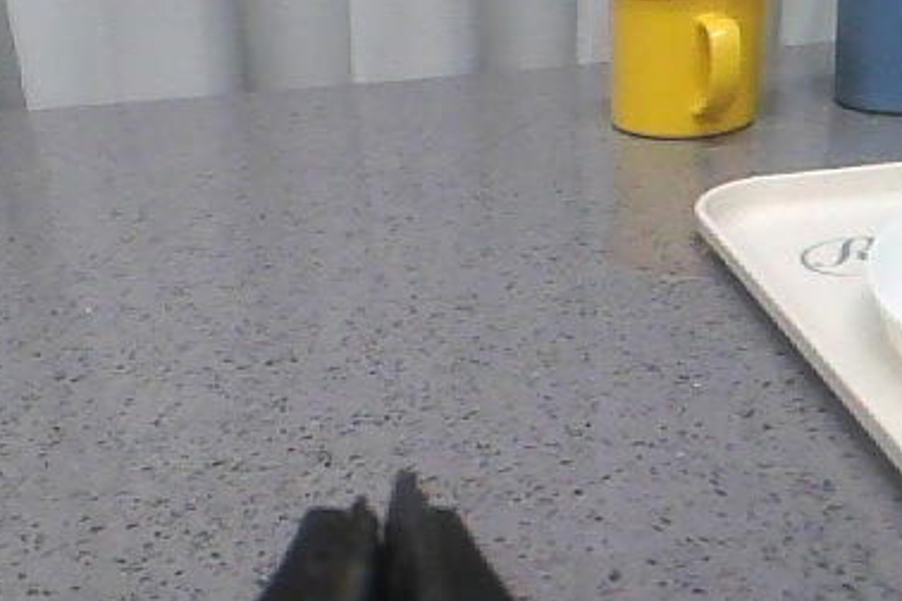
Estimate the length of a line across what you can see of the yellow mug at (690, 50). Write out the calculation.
Actual size ≈ 6.7 cm
Edges: (614, 50), (762, 50)
Size in pixels = 762 − 614 = 148 px
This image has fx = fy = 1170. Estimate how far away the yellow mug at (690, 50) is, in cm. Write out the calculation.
Depth = focal length × actual size ÷ size in pixels = 1170 × 6.7 ÷ 148 = 53.0 cm
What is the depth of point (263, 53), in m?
0.727
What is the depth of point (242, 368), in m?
0.361
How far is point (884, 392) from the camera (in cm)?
31.0
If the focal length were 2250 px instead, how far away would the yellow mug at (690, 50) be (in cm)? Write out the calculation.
Depth = focal length × actual size ÷ size in pixels = 2250 × 6.7 ÷ 148 = 101.9 cm
